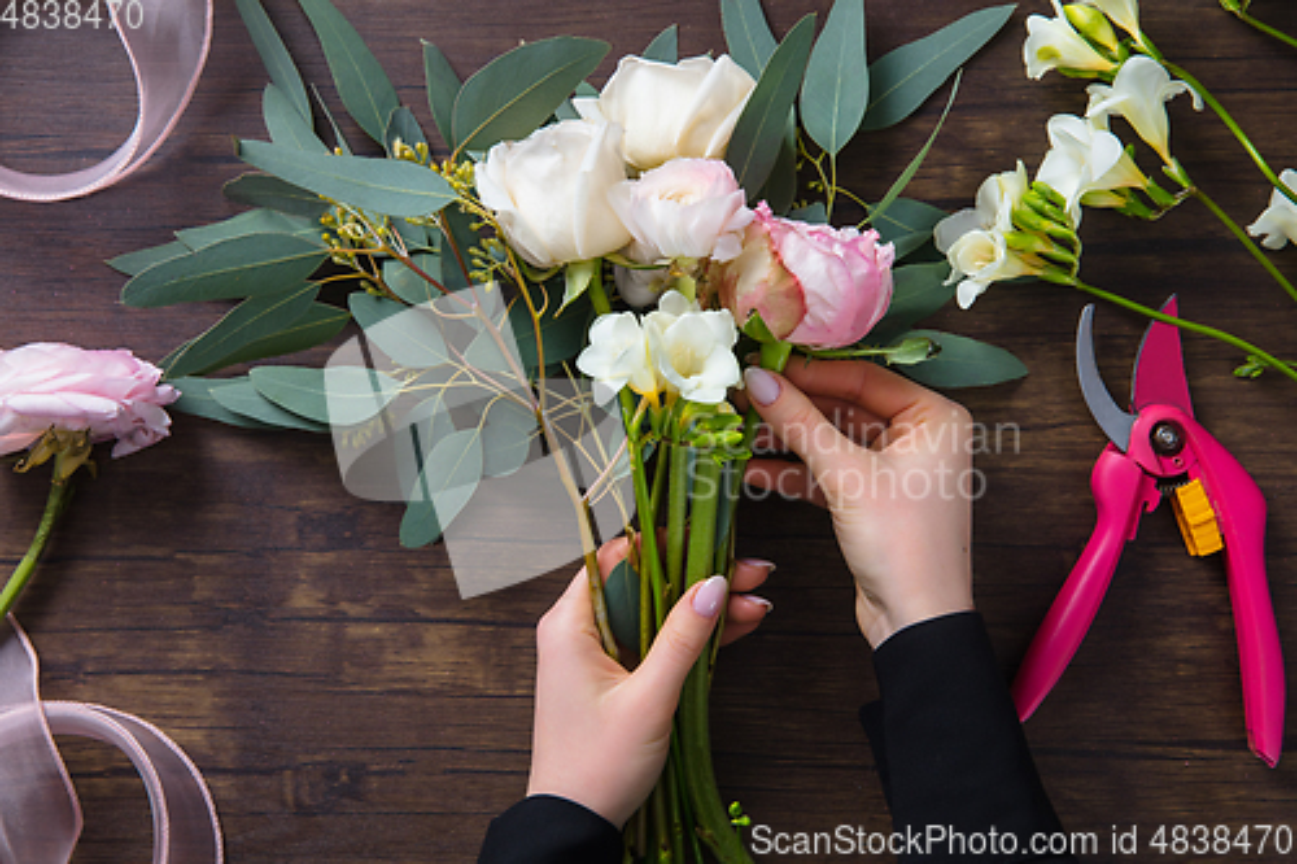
- Distance of the pink shear handle @ 1246,590 from the lens (centimeters)?
- The camera is 37.1 cm from the pink shear handle @ 1246,590.
- Before I go further, how long is the pruning shears @ 1199,515 (centimeters)?
- It's about 19.9 cm long.
- The pink shear handle @ 1246,590 — real length (centimeters)?
- Approximately 14.2 cm.
